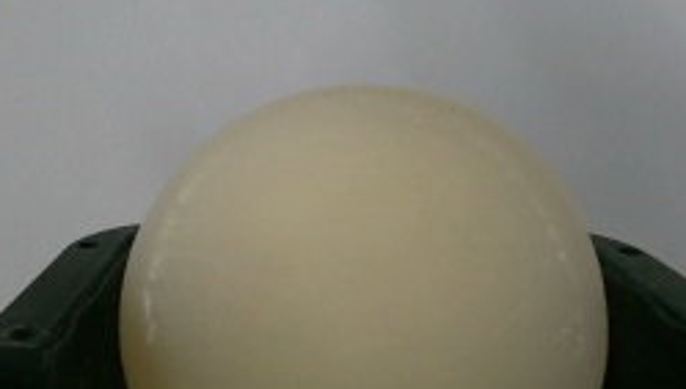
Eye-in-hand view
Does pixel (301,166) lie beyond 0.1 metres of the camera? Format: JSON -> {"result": false}
